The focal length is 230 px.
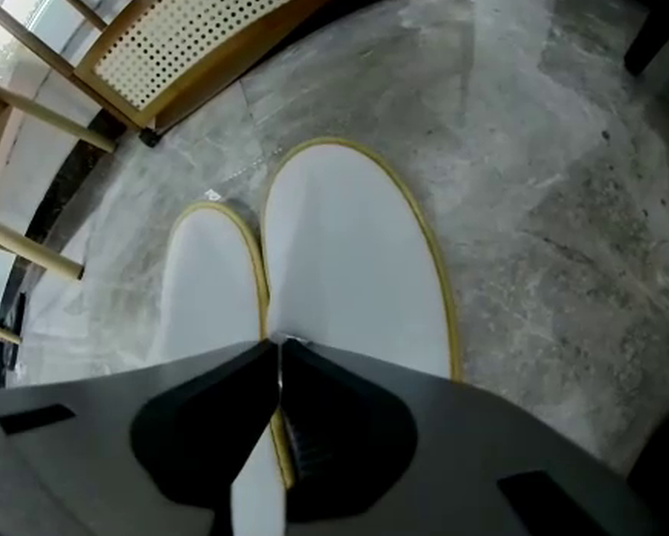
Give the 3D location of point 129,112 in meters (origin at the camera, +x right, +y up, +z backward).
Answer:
(-0.309, 0.235, -0.217)

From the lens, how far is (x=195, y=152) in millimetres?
240

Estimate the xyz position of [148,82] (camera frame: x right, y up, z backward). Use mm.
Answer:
(-256, 263, -195)

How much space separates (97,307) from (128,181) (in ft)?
0.768

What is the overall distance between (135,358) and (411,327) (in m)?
0.258

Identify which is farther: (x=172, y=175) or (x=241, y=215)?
(x=172, y=175)

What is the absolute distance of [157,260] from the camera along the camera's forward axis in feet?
0.682

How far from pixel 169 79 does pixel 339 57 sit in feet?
0.804

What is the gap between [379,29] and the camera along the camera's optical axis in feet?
0.662

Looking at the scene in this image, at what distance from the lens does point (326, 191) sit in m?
0.157

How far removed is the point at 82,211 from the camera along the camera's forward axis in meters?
0.374

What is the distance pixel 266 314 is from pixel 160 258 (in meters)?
0.155

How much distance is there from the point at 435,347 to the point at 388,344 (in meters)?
0.028

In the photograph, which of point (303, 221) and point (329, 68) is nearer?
point (303, 221)

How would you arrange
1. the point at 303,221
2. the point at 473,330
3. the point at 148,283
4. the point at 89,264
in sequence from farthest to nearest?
the point at 89,264 > the point at 148,283 > the point at 303,221 > the point at 473,330

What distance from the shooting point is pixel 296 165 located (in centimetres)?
16.6

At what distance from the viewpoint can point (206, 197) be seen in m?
0.208

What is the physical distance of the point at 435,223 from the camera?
0.142 m

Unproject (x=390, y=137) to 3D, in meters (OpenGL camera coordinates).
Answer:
(0.046, 0.097, -0.162)

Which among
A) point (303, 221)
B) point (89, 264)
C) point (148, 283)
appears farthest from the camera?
point (89, 264)

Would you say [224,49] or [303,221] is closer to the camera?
[303,221]

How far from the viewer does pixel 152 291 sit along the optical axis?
0.198 m

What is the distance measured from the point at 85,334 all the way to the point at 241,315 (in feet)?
1.058
